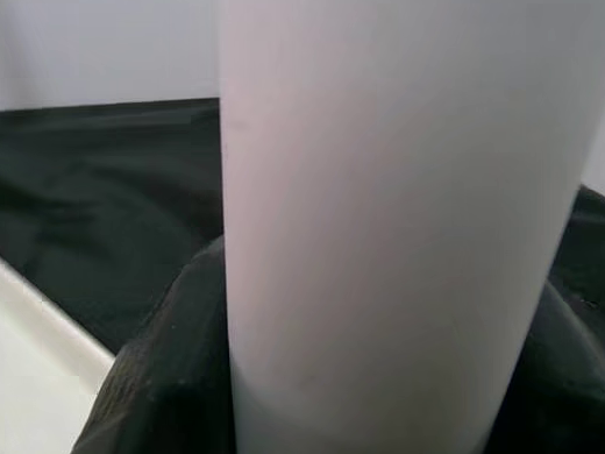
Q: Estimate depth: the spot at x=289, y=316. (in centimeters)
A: The depth is 5.4 cm.
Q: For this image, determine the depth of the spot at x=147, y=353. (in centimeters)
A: 5.8 cm, roughly.
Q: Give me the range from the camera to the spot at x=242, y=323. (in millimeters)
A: Estimated at 59 mm.
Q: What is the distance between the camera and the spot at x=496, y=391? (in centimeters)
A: 5.8 cm.
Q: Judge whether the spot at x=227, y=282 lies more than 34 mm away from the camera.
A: yes
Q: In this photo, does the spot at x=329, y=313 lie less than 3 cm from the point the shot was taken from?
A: no
